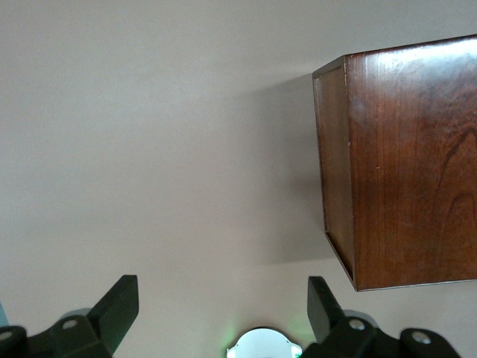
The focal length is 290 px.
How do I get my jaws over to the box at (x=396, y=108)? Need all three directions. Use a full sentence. From the current fingertip position, the box is reached by moving 21.3 centimetres to the right, 13.9 centimetres up and 22.3 centimetres forward.
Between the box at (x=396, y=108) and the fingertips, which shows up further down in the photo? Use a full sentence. The fingertips are further down in the photo.
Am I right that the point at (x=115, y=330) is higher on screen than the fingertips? No.
